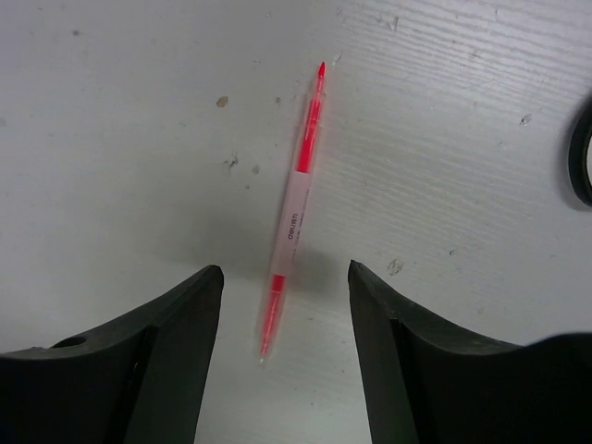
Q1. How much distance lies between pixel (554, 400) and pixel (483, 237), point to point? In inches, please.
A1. 5.6

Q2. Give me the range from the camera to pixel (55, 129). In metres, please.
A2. 0.168

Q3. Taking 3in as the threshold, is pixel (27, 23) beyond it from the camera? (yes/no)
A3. yes

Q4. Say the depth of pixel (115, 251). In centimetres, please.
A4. 18.0

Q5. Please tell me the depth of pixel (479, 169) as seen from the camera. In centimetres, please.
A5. 15.7

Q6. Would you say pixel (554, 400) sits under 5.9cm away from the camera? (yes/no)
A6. yes

